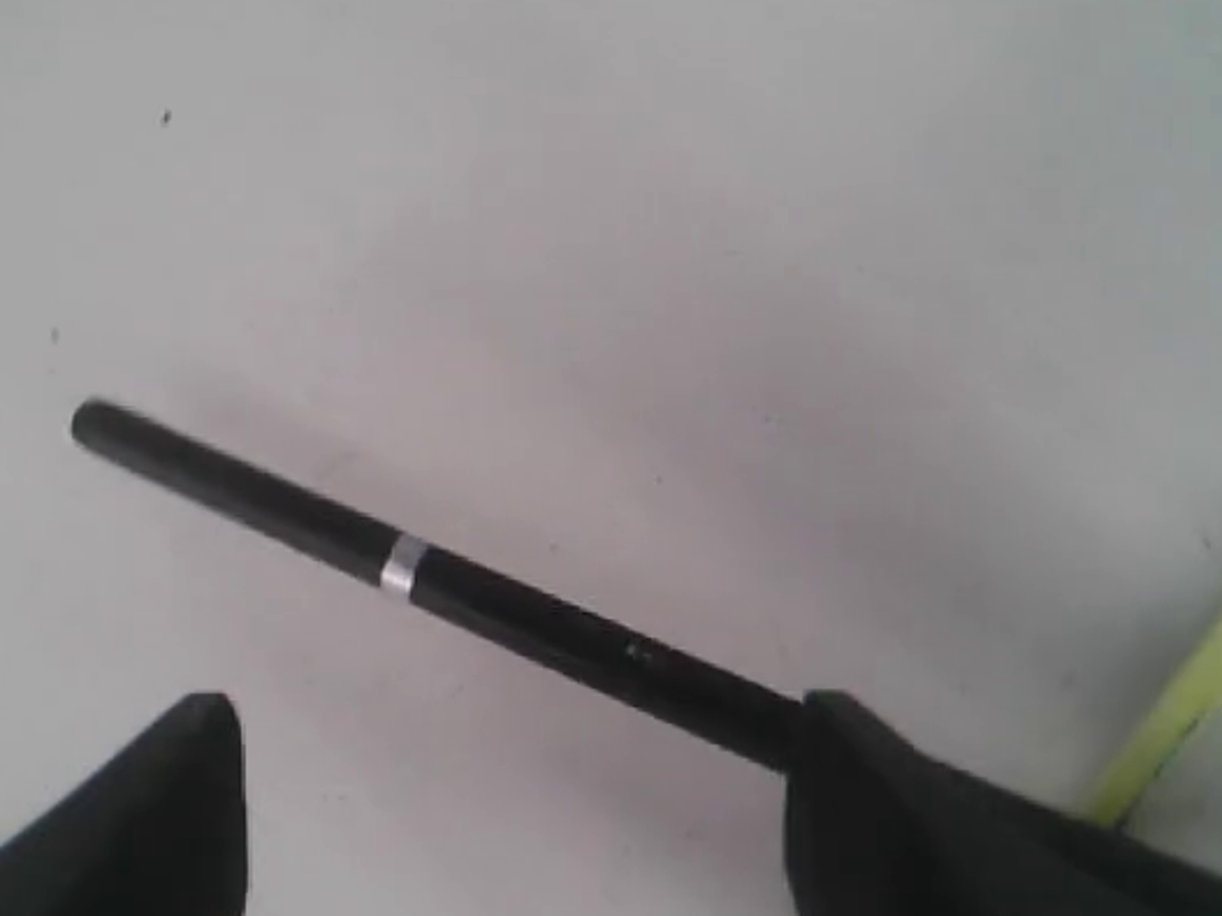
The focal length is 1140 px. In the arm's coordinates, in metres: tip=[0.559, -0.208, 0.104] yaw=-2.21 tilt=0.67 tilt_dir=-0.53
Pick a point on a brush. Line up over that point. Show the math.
Brush: at (508, 608)
Spot straight below the gripper: (550, 795)
Gap right in the picture ≈ -0.004 m
Gap up in the picture ≈ 0.026 m
Picture right, in the arm's axes = (cos(yaw), sin(yaw)) = (cos(-2.21), sin(-2.21)) = (-0.597, -0.803)
Picture up, in the arm's axes = (-sin(yaw), cos(yaw)) = (0.803, -0.597)
Move = gap right × picture right + gap up × picture up = -0.004 × (-0.597, -0.803) + 0.026 × (0.803, -0.597) = (0.023, -0.012) m
Target = tip + move = (0.559, -0.208) + (0.023, -0.012) = (0.582, -0.220) m
Distance to move = √(0.023² + (-0.012)²) = 0.026 m
Lined up before the move (within 0.02 m)? 0.026 ≥ 0.02, so no
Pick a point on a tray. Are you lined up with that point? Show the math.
Tray: at (1172, 713)
Spot straight below the gripper: (550, 795)
Gap right in the picture ≈ 0.101 m
Gap up in the picture ≈ 0.014 m
Picture right, in the arm's axes = (cos(yaw), sin(yaw)) = (cos(-2.21), sin(-2.21)) = (-0.597, -0.803)
Picture up, in the arm's axes = (-sin(yaw), cos(yaw)) = (0.803, -0.597)
Move = gap right × picture right + gap up × picture up = 0.101 × (-0.597, -0.803) + 0.014 × (0.803, -0.597) = (-0.049, -0.089) m
Target = tip + move = (0.559, -0.208) + (-0.049, -0.089) = (0.510, -0.297) m
Distance to move = √((-0.049)² + (-0.089)²) = 0.102 m
Lined up (within 0.02 m)? 0.102 ≥ 0.02, so no
